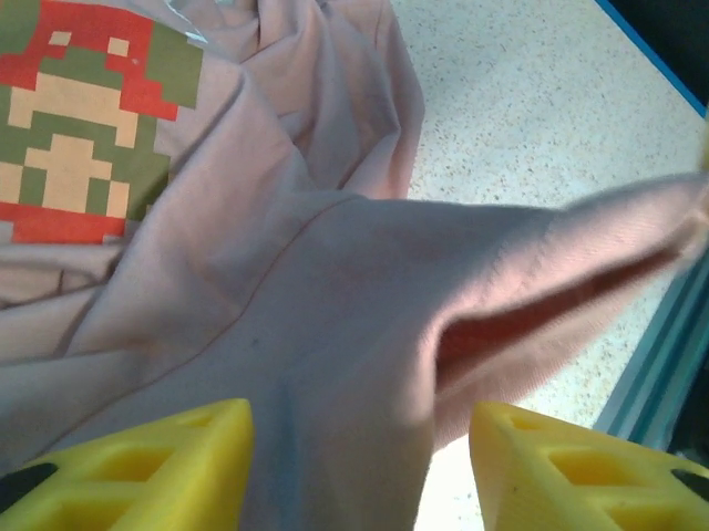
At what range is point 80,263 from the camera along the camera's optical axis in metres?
0.149

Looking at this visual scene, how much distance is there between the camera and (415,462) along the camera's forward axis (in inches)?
3.21

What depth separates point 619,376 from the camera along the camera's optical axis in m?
0.302

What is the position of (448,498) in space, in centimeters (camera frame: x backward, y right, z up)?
(-22.7, 5.0, -12.4)

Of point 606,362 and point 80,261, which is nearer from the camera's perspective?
point 80,261

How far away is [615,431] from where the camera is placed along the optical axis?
28.4 cm

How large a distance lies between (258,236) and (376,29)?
190 mm

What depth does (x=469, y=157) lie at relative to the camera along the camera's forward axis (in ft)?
1.069

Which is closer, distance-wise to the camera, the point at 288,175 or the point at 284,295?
the point at 284,295

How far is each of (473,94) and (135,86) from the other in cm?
27.2

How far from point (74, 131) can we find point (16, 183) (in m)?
0.028

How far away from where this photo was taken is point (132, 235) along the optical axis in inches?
6.62

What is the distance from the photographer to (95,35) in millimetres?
165

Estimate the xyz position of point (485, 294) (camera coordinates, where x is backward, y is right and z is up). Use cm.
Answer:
(-7.7, 2.3, -0.5)

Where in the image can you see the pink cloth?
(332, 332)

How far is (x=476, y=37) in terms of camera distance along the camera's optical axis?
0.384 meters

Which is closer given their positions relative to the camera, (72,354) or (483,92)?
(72,354)

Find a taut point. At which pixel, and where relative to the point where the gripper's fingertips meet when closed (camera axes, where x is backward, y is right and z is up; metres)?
[676,216], offset (0.024, 0.051, 0.042)

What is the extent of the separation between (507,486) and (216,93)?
0.176 m
